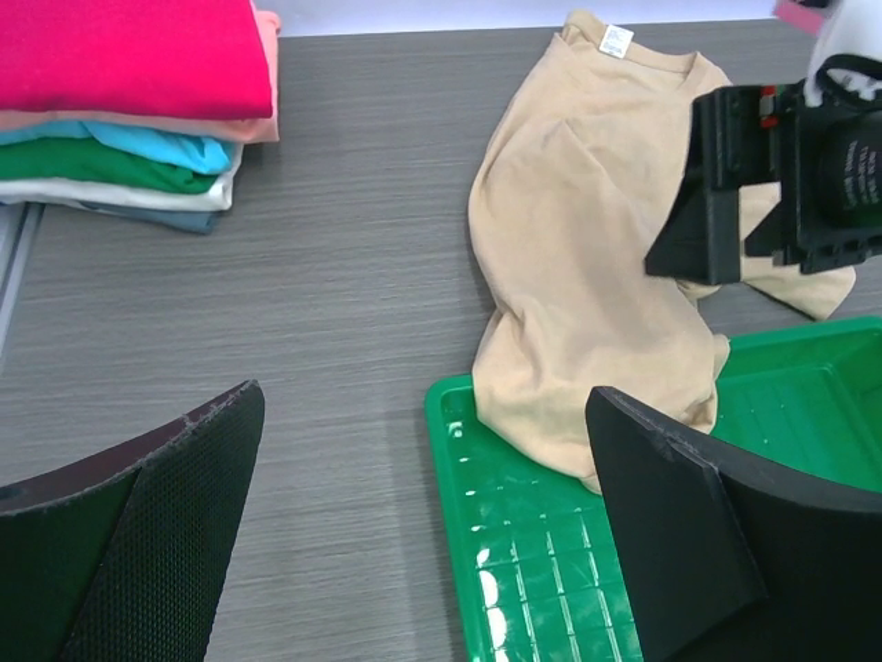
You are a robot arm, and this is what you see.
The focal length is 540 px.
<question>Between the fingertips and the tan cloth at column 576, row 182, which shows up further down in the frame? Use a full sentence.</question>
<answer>In the frame, the fingertips appear further down.</answer>
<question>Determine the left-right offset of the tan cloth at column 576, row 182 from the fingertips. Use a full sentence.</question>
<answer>The TCP must translate sideways to align with the tan cloth, by 11.6 centimeters right.</answer>
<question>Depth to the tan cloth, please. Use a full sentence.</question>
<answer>The camera depth at the tan cloth is 44.2 centimeters.</answer>
